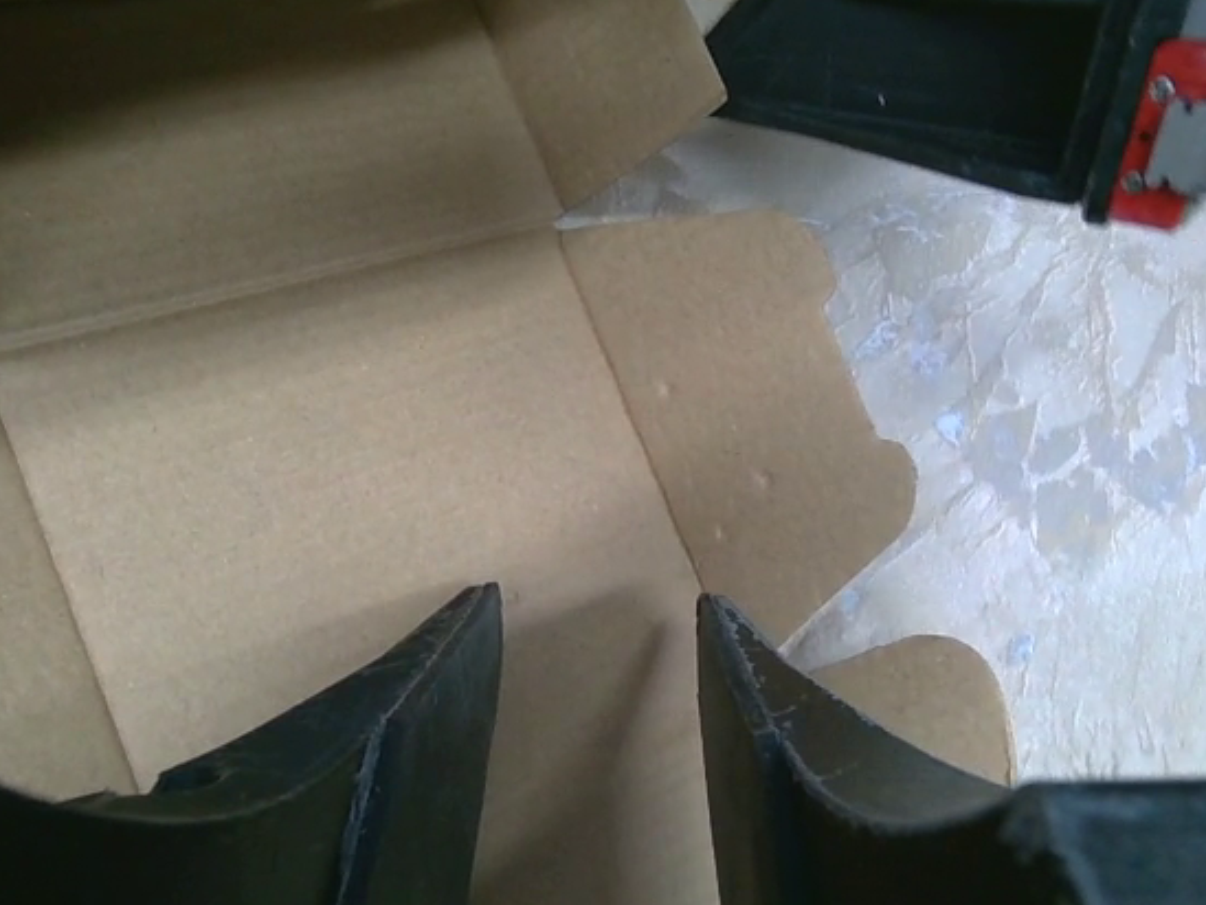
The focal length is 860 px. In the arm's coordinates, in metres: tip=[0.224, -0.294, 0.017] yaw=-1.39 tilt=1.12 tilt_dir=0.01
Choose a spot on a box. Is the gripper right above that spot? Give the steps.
Box: at (306, 381)
Where the gripper would land: (581, 620)
Error right in the image ≈ -0.051 m
Error up in the image ≈ 0.039 m
Image right, in the arm's axes = (cos(yaw), sin(yaw)) = (cos(-1.39), sin(-1.39)) = (0.180, -0.984)
Image up, in the arm's axes = (-sin(yaw), cos(yaw)) = (0.984, 0.180)
Move = error right × image right + error up × image up = -0.051 × (0.180, -0.984) + 0.039 × (0.984, 0.180) = (0.029, 0.057) m
New position = tip + move = (0.224, -0.294) + (0.029, 0.057) = (0.253, -0.237) m
Length of the move = √(0.029² + 0.057²) = 0.064 m
Lined up (within 0.02 m)? 0.064 ≥ 0.02, so no
